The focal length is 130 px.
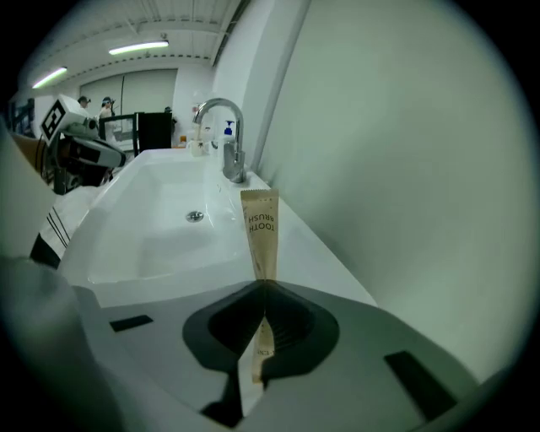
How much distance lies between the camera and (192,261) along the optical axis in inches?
12.37

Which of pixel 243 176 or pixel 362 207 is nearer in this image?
pixel 362 207

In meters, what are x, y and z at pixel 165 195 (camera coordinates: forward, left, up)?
(0.486, 0.469, 0.093)

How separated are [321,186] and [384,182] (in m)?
0.18

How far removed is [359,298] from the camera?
15.5cm

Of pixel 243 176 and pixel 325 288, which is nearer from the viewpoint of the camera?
pixel 325 288

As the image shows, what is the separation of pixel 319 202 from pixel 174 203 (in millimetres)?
570

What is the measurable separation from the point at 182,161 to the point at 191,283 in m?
0.62

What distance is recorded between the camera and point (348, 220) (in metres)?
0.31

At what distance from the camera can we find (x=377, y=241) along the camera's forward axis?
247 millimetres

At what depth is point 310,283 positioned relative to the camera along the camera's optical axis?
0.21 meters

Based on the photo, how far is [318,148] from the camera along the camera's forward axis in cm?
36.6

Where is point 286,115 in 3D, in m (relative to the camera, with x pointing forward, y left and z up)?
(0.465, -0.076, 0.434)

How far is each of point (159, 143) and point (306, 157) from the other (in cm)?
149.9

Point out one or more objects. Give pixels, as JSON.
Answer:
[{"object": "packet", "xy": [259, 231]}]

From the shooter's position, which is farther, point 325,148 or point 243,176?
point 243,176

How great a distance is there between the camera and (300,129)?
41.4cm

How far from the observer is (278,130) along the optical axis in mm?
527
